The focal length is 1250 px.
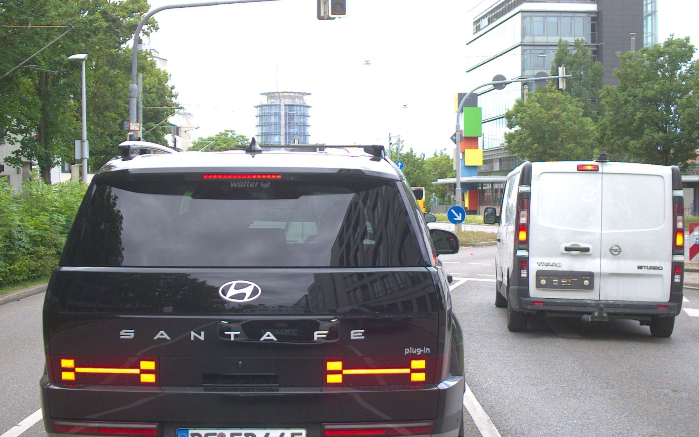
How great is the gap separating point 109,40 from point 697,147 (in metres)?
32.1

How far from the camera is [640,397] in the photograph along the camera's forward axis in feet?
31.5

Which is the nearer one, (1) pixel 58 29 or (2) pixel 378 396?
(2) pixel 378 396

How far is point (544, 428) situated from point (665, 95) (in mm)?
58236

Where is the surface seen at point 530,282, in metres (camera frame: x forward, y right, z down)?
(13.35, 1.97, 0.72)

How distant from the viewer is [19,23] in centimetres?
4303

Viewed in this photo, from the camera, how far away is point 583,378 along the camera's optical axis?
10603 mm

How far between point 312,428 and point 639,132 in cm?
6358

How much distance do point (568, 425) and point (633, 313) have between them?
16.2ft

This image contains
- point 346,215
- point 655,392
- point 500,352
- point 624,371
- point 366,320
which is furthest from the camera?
point 500,352

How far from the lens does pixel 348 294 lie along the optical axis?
487 cm

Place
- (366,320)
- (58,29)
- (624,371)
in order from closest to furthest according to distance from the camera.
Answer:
(366,320) → (624,371) → (58,29)

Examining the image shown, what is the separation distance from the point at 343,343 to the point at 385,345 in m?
0.17

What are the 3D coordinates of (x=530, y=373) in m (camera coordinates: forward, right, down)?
(11.00, 1.62, 1.40)

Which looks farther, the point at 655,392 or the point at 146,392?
the point at 655,392

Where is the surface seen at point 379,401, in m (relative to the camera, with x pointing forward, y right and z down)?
(4.89, 0.13, 0.73)

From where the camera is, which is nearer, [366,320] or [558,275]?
[366,320]

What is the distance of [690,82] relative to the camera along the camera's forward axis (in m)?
64.0

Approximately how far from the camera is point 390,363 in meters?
4.93

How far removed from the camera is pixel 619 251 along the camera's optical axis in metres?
13.3

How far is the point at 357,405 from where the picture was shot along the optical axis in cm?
489

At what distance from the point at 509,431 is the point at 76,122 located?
148 ft

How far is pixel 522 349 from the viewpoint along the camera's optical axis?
12.6 m
